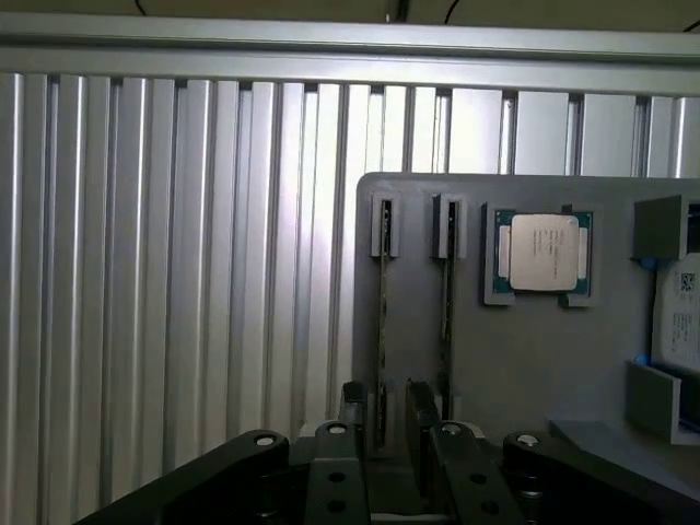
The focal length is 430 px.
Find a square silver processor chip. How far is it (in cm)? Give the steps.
Pixel: (543, 251)
Opposite edges: (544, 214), (544, 290)
Size in the image = 290 − 214 = 76 px
True size ≈ 4.2 cm
Distance from the camera = focal length × true size ÷ size in the image = 430 × 4.2 ÷ 76 = 23.8 cm
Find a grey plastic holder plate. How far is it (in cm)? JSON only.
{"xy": [536, 361], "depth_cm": 25.1}
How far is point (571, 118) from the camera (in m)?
0.258
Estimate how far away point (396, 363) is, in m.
0.253
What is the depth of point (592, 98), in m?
0.255
